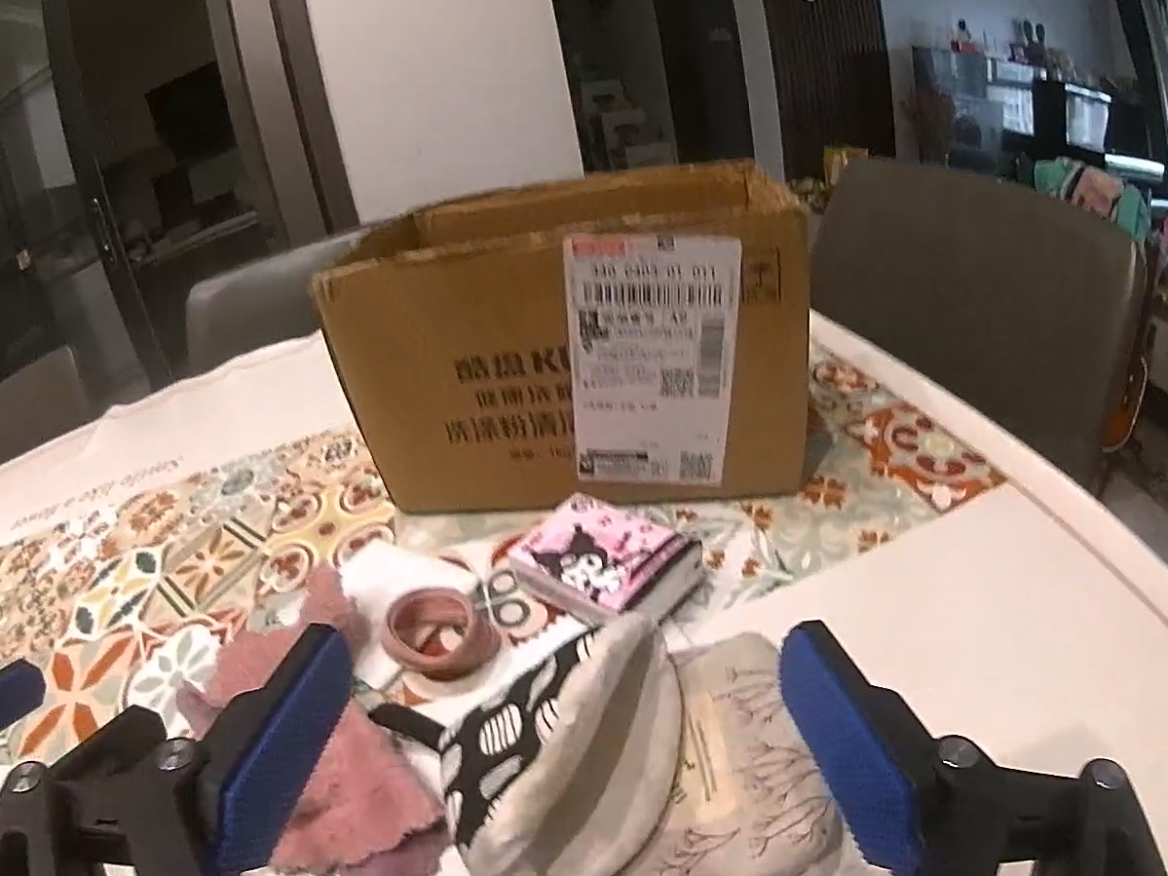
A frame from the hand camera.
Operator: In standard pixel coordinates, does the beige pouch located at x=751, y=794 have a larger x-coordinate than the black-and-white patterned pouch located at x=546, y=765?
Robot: Yes.
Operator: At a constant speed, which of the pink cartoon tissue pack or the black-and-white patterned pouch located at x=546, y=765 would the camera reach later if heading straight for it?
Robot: The pink cartoon tissue pack.
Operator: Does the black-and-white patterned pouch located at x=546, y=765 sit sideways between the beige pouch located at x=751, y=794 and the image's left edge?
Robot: Yes.
